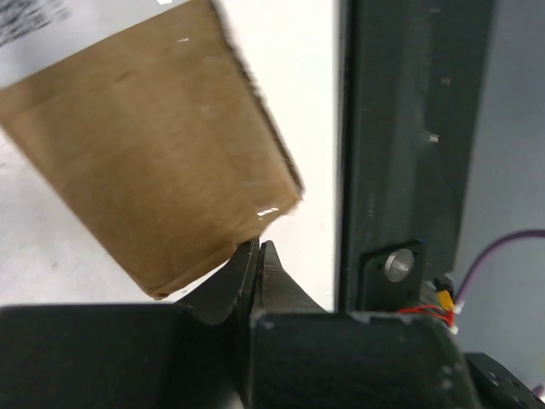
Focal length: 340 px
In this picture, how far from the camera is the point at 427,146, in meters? 0.264 meters
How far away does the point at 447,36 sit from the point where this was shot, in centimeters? 24.1 centimeters
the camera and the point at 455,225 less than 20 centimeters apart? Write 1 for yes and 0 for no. 0
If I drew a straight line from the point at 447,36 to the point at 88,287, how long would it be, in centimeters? 28.8 centimeters
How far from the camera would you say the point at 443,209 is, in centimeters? 29.8 centimeters
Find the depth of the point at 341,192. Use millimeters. 243 millimeters
